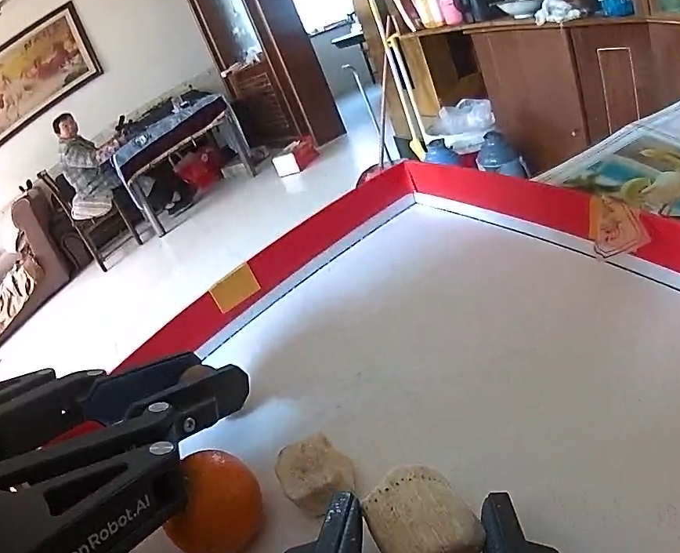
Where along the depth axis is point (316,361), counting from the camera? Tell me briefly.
Along the camera's viewing axis, point (316,361) is 20.1 cm out.
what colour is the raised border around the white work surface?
it's mostly red, with a white strip along the bottom.
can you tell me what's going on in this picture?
a robot gripper is at a white surface with a raised border, near a round fruit and some pale chunks, while someone sits at a table across the room.
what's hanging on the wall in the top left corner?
it's a framed picture.
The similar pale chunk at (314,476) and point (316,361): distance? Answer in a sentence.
The Euclidean distance from the similar pale chunk at (314,476) to point (316,361) measures 7.2 cm.
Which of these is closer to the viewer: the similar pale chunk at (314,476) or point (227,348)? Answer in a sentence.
Looking at the similar pale chunk at (314,476) and point (227,348), the camera sits closer to the similar pale chunk at (314,476).
